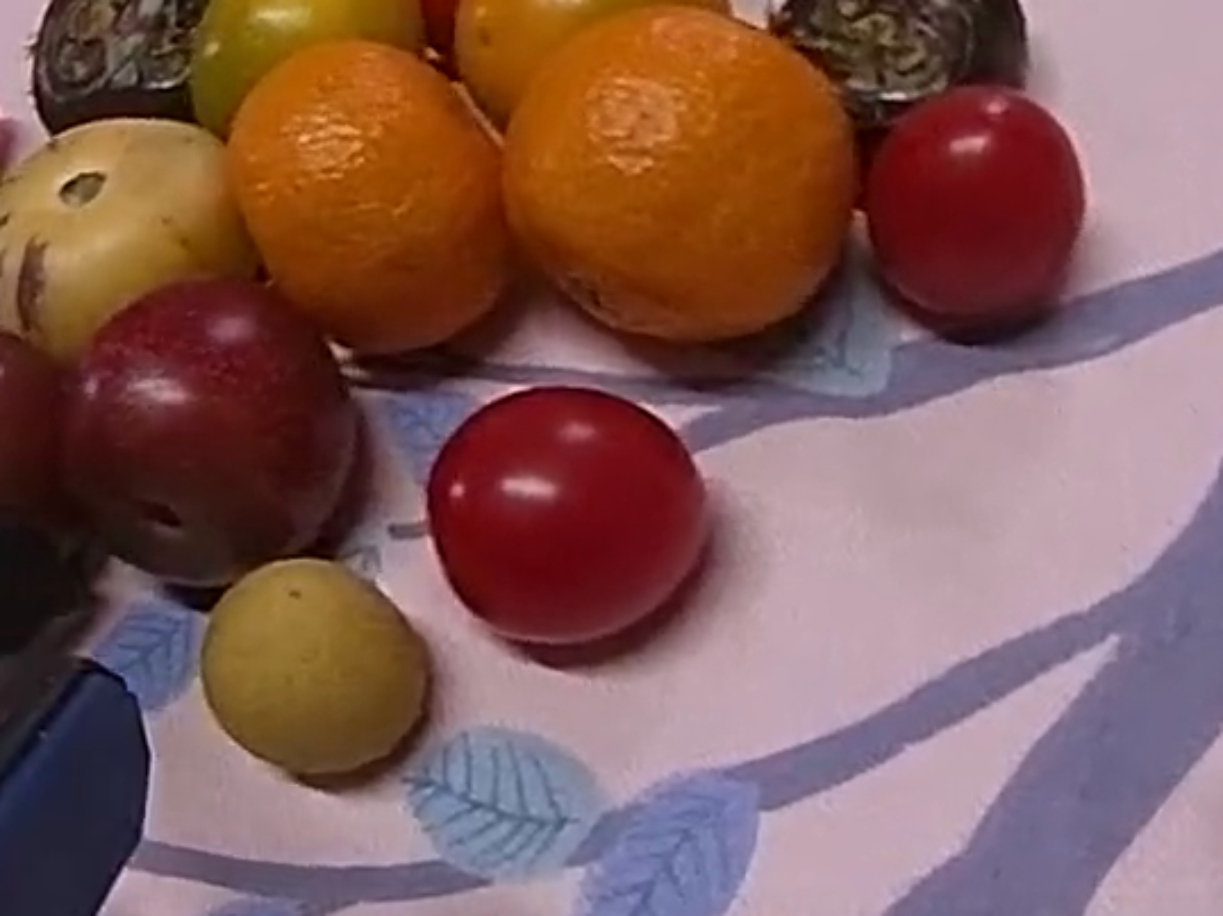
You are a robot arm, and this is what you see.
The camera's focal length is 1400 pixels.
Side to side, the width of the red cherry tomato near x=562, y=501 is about 3.2 centimeters.
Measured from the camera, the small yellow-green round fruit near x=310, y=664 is 14.7 centimeters away.
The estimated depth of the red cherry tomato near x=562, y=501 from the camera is 15.3 centimeters.
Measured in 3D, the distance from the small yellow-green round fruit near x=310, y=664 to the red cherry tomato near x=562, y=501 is 3.4 centimeters.
